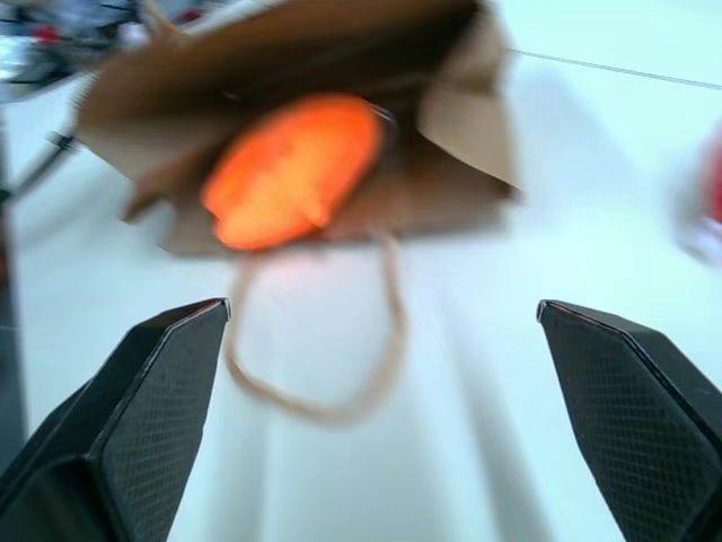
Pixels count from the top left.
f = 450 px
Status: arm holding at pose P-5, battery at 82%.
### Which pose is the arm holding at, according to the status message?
The arm is holding at pose P-5.

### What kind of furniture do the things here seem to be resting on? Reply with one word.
Table

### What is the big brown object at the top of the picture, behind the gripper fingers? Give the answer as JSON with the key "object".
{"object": "paper bag"}

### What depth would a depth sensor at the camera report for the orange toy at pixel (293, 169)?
23.1 cm

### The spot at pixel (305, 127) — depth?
24.3 cm

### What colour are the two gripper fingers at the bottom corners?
Black or dark grey

